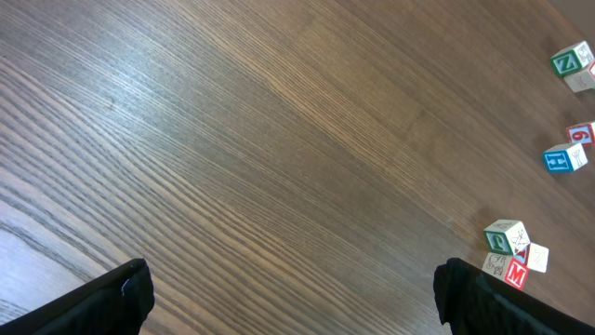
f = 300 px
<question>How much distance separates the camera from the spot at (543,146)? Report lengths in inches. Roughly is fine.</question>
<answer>The depth is 16 inches.</answer>
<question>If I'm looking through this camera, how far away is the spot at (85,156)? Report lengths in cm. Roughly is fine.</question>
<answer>The camera is 25 centimetres from the spot at (85,156).</answer>
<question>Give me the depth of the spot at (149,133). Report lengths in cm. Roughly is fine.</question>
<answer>27 centimetres.</answer>
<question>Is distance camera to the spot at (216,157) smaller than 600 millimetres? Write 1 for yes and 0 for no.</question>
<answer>1</answer>
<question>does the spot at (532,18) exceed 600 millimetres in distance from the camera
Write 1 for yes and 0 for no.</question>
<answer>0</answer>
